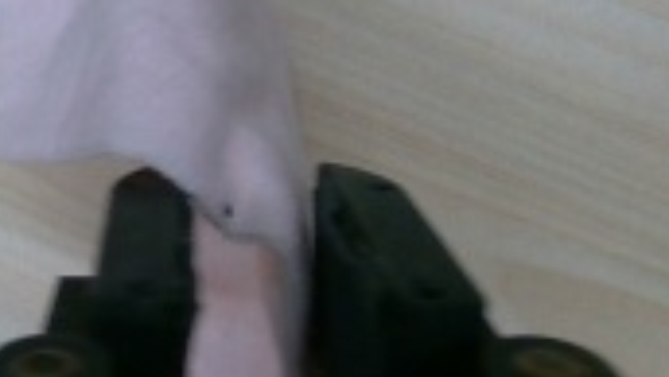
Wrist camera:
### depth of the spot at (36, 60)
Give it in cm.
14

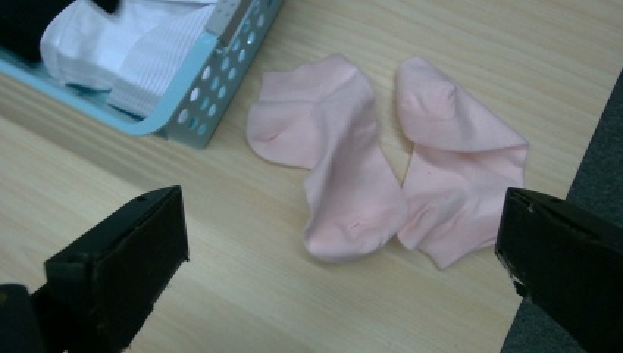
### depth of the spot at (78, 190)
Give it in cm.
25

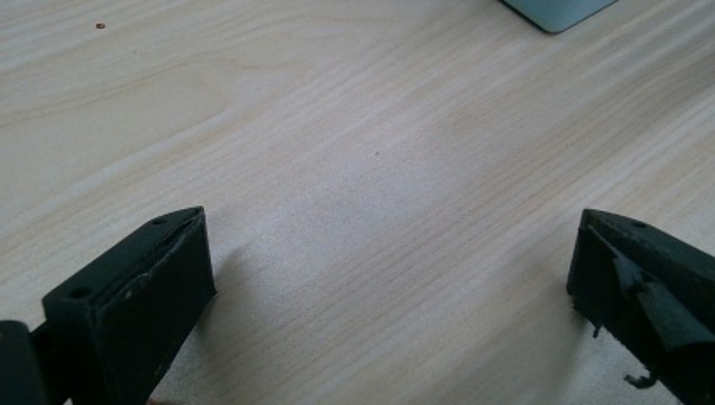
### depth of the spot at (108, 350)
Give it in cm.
6

